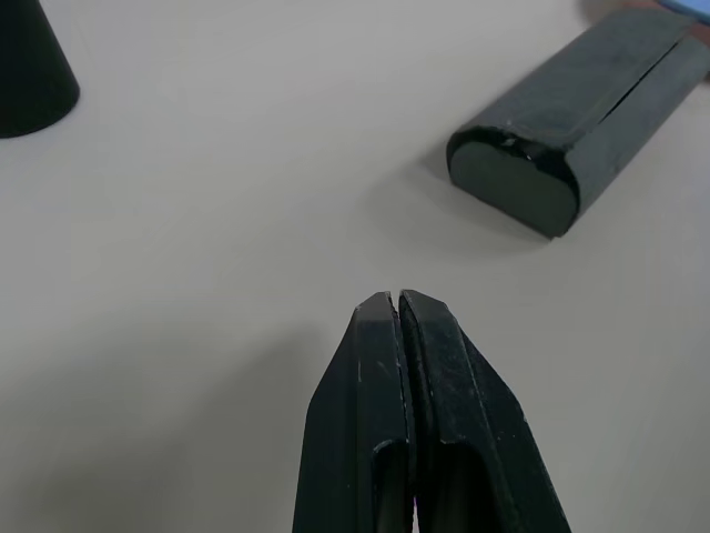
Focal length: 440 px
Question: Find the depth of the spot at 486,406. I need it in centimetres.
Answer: 6.2

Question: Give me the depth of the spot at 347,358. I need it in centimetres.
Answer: 7.2

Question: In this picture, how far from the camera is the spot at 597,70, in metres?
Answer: 0.204

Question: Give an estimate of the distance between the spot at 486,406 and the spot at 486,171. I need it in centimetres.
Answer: 14.3

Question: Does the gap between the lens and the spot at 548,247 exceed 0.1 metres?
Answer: yep

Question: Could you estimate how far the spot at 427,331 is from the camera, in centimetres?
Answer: 7.3

